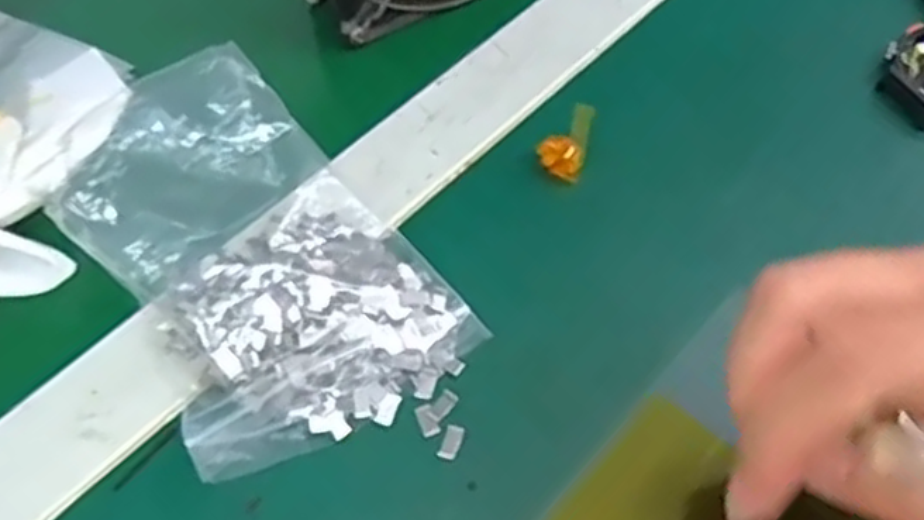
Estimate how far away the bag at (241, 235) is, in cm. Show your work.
Edges: (141, 78), (428, 398)
True size ≈ 14.2 cm
Size in the image = √((428 − 141)² + (398 − 78)²) = 430 px
Focal length ≈ 930 px
Depth = focal length × true size / size in the image = 930 × 14.2 / 430 = 30.7 cm
